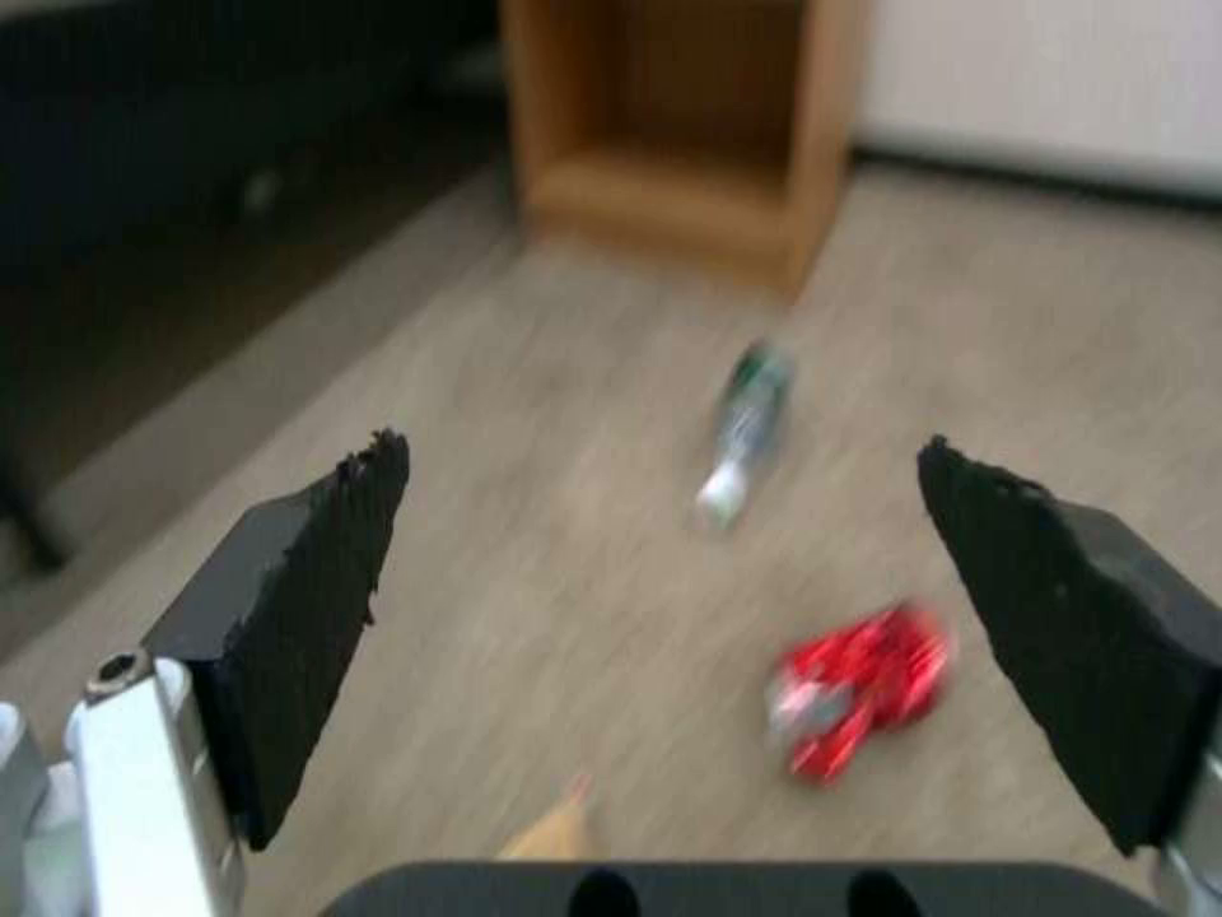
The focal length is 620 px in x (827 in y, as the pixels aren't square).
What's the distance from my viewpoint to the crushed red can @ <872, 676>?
It's 39.9 centimetres away.
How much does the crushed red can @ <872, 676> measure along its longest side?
Probably 12.4 centimetres.
